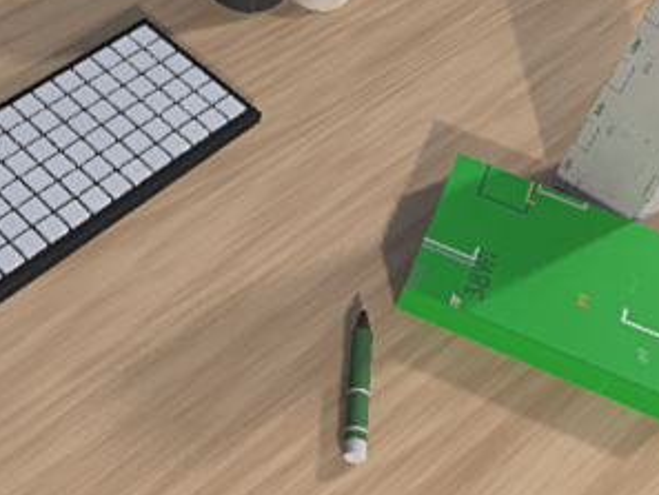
A string stretched from the book at column 562, row 287 to pixel column 274, row 389 would measure 0.209 m.
The range from the camera to the book at column 562, row 287 is 0.784 m.
The camera's distance to pixel column 524, row 236 comes out to 0.803 m.
Of the pair pixel column 367, row 416 and pixel column 123, row 45, the one farther out is pixel column 123, row 45.
Pixel column 274, row 389 lies at roughly 0.727 m from the camera.
Pixel column 41, row 234 has a depth from the camera of 0.742 m.
